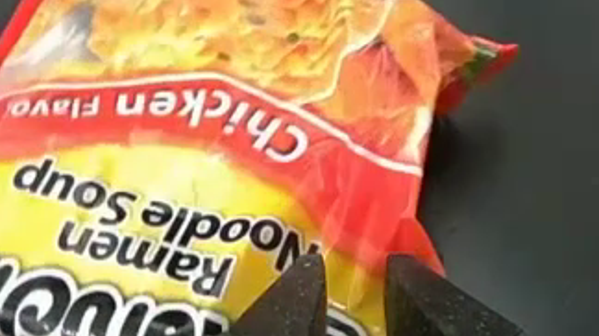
Of the spot at pixel [268, 25] and the spot at pixel [149, 261], the one farther from the camera is the spot at pixel [268, 25].
The photo places the packet at [167, 189] at a depth of 4.6 inches.
The Euclidean distance from the packet at [167, 189] to the spot at pixel [268, 25] measures 1.8 inches.
The camera is separated from the spot at pixel [167, 50] by 5.3 inches.
The spot at pixel [597, 71] and the spot at pixel [87, 153] differ in depth, and the closer of them is the spot at pixel [87, 153].
The camera sees the spot at pixel [197, 224] at a depth of 4.4 inches.
